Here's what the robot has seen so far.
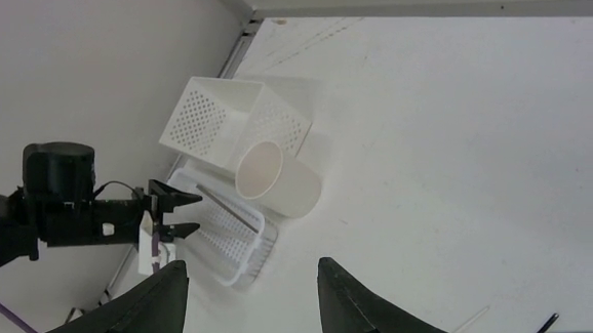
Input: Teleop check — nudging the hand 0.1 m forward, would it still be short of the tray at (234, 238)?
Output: Yes.
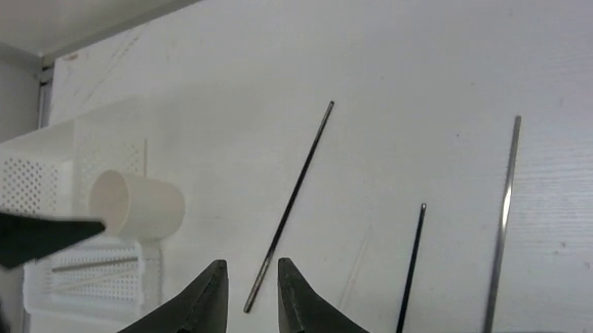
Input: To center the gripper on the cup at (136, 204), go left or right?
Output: Left.
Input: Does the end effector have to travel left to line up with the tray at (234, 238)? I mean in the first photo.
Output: Yes.
